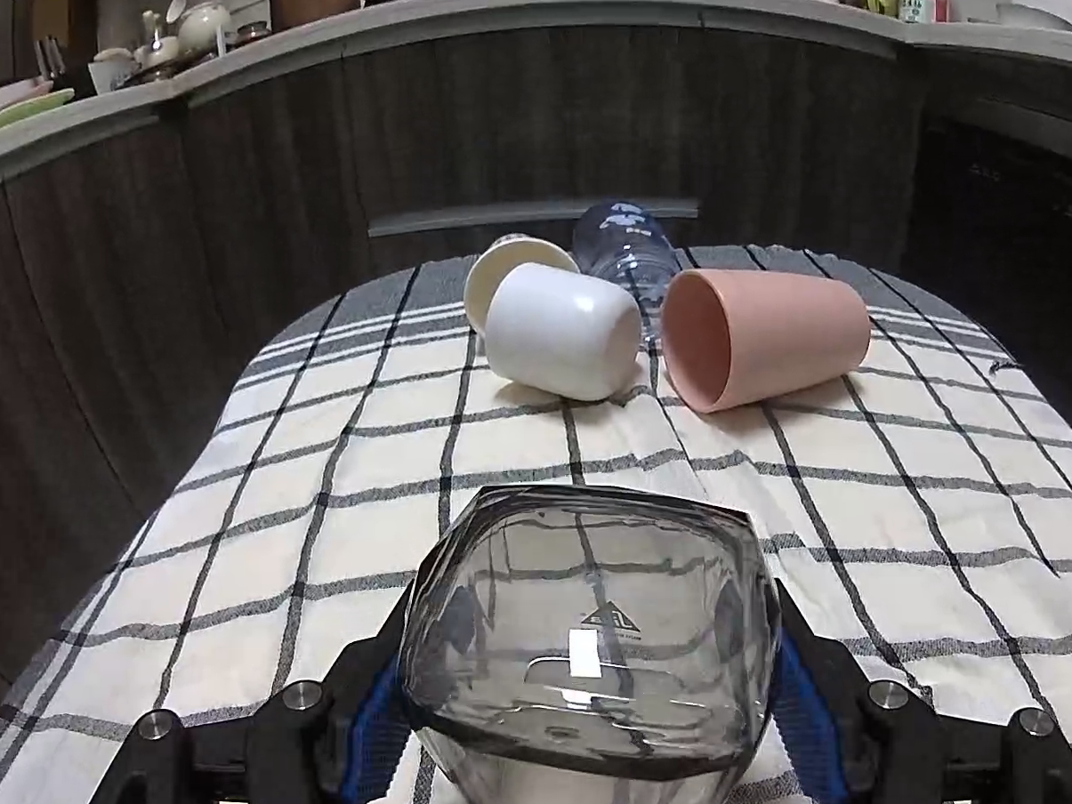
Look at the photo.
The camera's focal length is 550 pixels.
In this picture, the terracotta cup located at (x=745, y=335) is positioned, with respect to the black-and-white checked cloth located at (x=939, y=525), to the left.
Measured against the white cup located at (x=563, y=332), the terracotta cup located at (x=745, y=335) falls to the right in the image.
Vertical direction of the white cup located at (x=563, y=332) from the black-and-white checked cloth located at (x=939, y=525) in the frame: up
